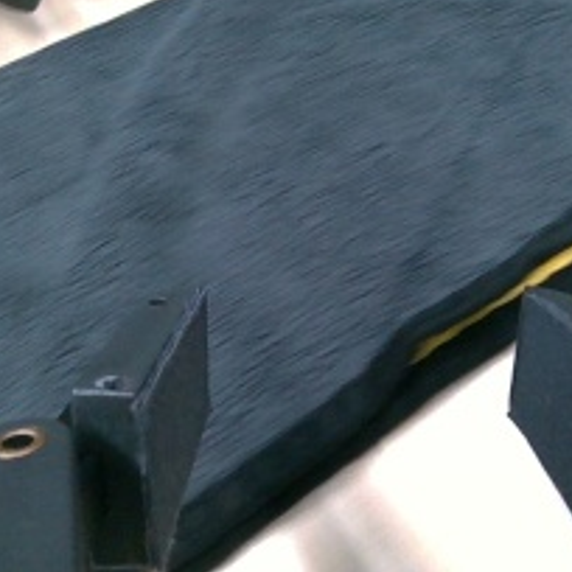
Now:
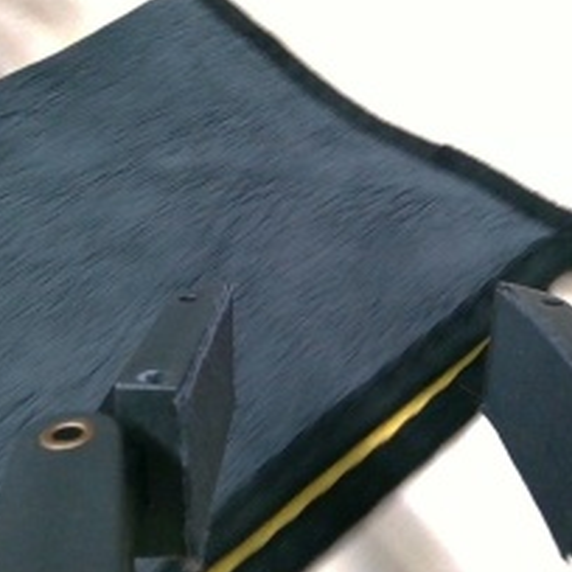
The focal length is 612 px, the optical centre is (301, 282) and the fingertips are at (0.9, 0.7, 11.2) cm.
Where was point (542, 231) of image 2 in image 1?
out of view
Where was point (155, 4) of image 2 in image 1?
out of view
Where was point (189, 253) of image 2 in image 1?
[493, 59]
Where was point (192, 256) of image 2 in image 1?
[492, 64]
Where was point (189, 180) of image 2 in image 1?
[484, 8]
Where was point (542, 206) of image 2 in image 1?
out of view
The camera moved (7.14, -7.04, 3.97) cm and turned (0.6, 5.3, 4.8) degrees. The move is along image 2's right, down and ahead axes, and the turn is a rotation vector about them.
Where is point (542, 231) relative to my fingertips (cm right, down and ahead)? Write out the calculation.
In image 1: out of view, so can't triangulate
Depth ≈ 16.5 cm
Right of the camera = (x - centre x) × depth / focal length = (542 - 301) × 16.5 / 612 = 6.5 cm
Down from the camera = (y - centre y) × depth / focal length = (231 - 282) × 16.5 / 612 = -1.4 cm
Offset = (right, down, depth) - fingertips = (6.5, -1.4, 16.5) - (0.9, 0.7, 11.2) = (5.6, -2.1, 5.3) cm
Between the fingers? no
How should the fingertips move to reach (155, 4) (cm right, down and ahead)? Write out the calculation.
In image 1: out of view, so can't triangulate
Depth ≈ 23.5 cm
Right of the camera ≈ -5.7 cm
Down from the camera ≈ -10.8 cm
Offset = (right, down, depth) - fingertips = (-5.7, -10.8, 23.5) - (0.9, 0.7, 11.2) = (-6.6, -11.5, 12.3) cm
Between the fingers? no
